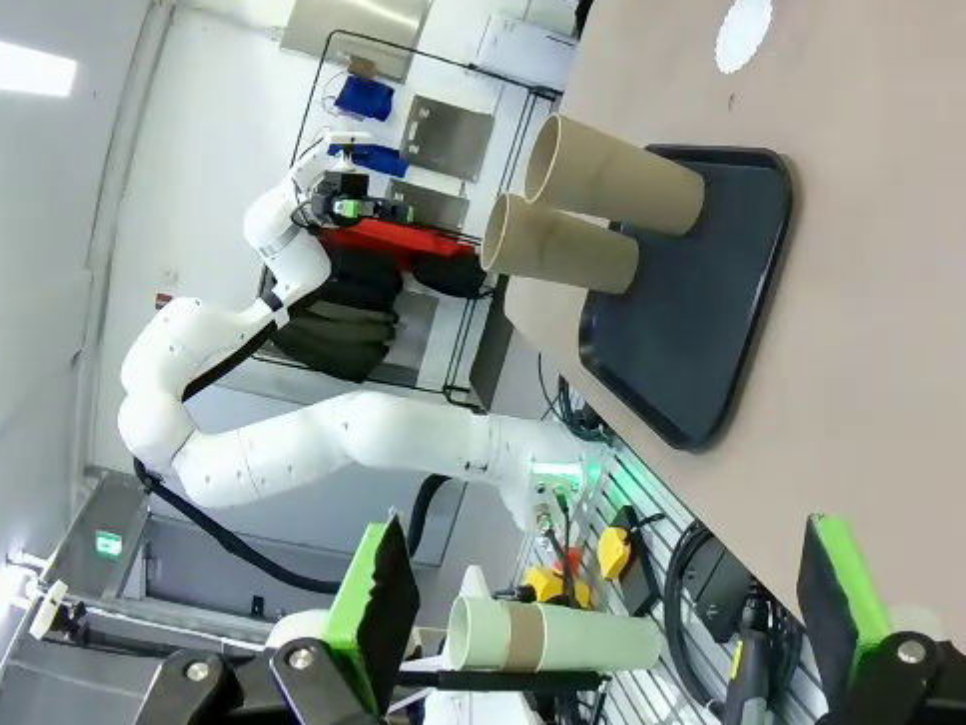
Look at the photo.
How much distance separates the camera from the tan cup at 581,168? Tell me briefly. About 61.7 cm from the camera.
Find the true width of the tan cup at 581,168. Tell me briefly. Around 7.0 cm, I'd say.
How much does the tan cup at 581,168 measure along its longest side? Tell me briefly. About 17.0 cm.
